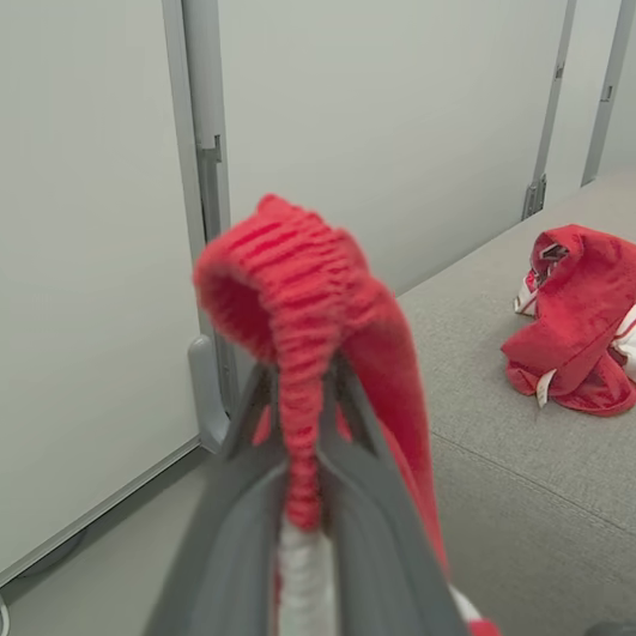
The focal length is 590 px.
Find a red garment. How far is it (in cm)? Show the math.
Pixel: (589, 268)
Endpoints: (560, 402), (610, 236)
Size in the image = sqrt((610 - 560)^2 + (402 - 236)^2) = 173 px
Physical size: about 13.8 cm
Distance from the camera = focal length * physical size / size in the image = 590 * 13.8 / 173 = 47.1 cm
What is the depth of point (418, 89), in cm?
100.8
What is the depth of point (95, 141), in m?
0.597
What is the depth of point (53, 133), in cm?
56.0
